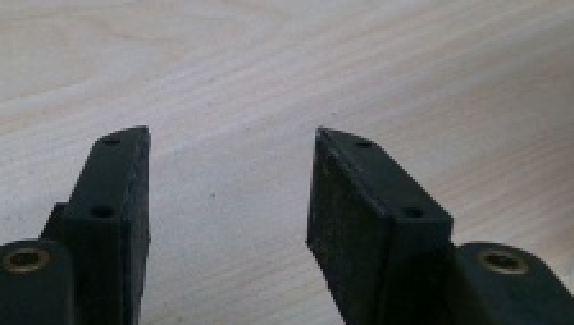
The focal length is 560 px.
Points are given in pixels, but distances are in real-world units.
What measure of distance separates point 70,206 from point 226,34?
11.5cm

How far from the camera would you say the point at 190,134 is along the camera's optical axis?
16.0 centimetres

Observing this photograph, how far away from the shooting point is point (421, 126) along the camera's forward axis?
184mm

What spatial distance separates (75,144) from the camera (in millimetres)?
148

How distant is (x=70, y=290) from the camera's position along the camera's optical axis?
0.066 meters

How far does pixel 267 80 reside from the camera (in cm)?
17.7

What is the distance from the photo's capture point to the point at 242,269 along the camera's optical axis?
5.66 inches

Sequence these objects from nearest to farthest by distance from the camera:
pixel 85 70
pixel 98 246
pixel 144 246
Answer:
pixel 98 246 < pixel 144 246 < pixel 85 70

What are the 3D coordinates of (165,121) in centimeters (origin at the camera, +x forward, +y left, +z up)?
(16.0, 3.6, 1.2)

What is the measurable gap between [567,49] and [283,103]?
114mm

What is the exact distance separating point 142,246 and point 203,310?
4.4cm

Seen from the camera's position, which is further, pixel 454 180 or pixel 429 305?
pixel 454 180

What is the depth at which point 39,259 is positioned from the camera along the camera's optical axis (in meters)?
0.071

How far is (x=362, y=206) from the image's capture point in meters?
0.090

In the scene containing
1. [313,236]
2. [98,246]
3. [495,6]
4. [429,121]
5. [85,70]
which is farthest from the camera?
[495,6]

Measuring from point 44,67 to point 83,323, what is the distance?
105 mm

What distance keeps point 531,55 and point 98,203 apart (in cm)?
18.1

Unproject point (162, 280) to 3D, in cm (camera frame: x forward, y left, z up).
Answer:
(13.6, 3.1, -3.0)

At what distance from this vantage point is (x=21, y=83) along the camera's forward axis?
15.3cm

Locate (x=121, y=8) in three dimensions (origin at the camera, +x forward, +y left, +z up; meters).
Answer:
(0.176, 0.054, 0.050)

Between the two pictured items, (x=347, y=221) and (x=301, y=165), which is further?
(x=301, y=165)

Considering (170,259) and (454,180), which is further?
(454,180)

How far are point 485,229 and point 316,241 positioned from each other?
7.2 cm
